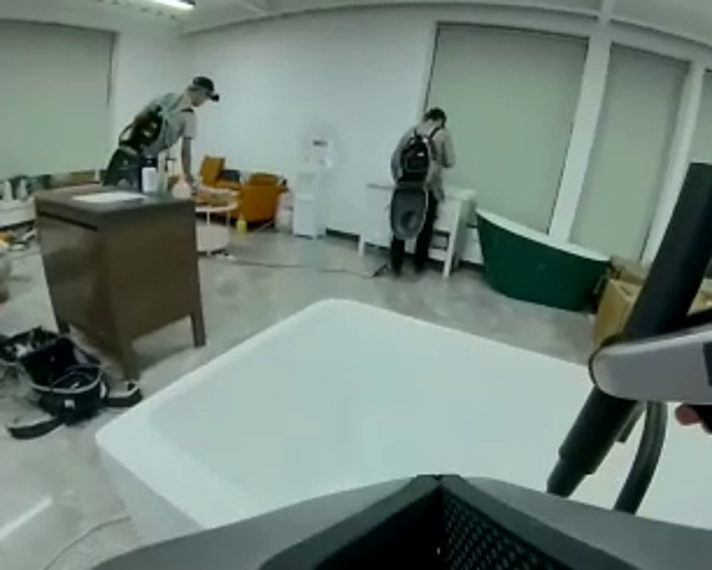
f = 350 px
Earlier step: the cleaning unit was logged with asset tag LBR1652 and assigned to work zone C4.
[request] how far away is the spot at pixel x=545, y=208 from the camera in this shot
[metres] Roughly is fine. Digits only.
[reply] 3.2
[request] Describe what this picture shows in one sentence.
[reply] Two people wearing backpacks are working in a bright room with a dark brown cabinet, orange chairs, a green bathtub and a large white tub-like object in the foreground.
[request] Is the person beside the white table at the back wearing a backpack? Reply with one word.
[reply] Yes
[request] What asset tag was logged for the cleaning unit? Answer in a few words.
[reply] LBR1652
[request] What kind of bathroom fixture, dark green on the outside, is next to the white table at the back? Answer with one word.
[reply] Bathtub
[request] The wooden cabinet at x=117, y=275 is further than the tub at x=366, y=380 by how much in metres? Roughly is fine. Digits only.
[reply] 0.3
